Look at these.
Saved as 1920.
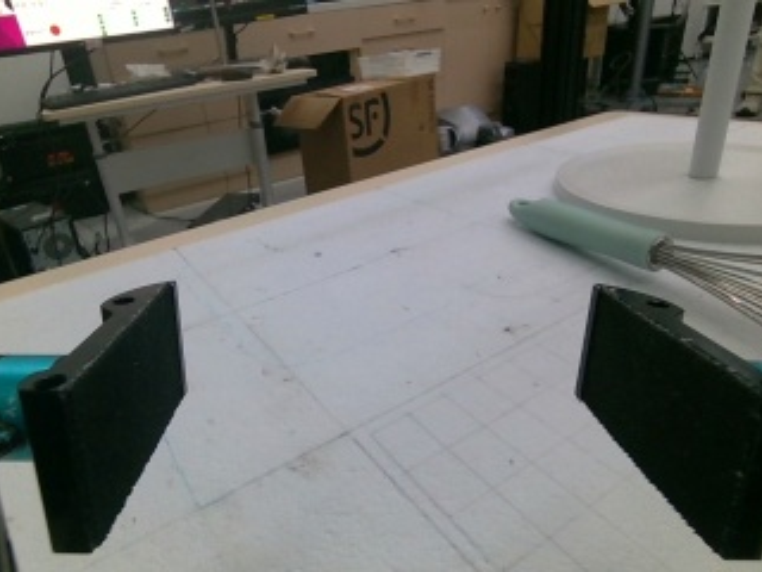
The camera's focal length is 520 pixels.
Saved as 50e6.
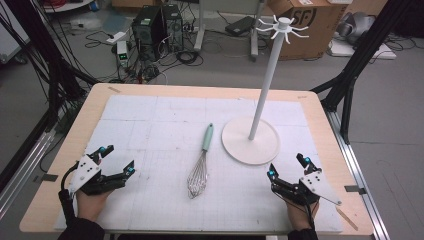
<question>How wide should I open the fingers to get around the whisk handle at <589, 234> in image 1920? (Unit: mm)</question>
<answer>approximately 25 mm</answer>
